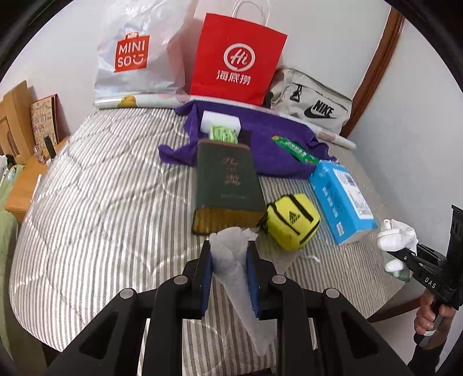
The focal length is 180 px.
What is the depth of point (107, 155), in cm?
25.6
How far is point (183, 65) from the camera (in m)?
0.384
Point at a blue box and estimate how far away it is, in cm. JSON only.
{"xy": [341, 202], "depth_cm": 25.6}
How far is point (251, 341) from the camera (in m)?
0.152
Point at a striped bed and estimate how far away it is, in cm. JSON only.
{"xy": [101, 202], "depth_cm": 20.5}
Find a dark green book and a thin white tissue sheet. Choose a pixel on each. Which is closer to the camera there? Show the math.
Dark green book: at (226, 185), depth ≈ 19.3 cm
Thin white tissue sheet: at (231, 260), depth ≈ 11.2 cm
Comparison: 11.2 < 19.3
Answer: thin white tissue sheet
